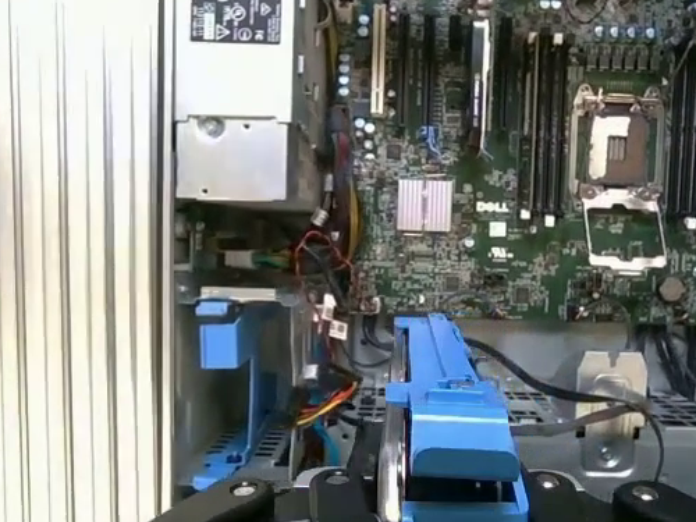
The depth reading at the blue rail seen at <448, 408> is 10.2cm.
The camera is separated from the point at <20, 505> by 50.6cm.
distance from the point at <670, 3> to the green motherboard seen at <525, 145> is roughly 16.5cm
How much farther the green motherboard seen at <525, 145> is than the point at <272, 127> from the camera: 12.9cm.
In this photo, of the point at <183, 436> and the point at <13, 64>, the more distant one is the point at <13, 64>.
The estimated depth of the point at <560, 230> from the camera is 44.3cm.
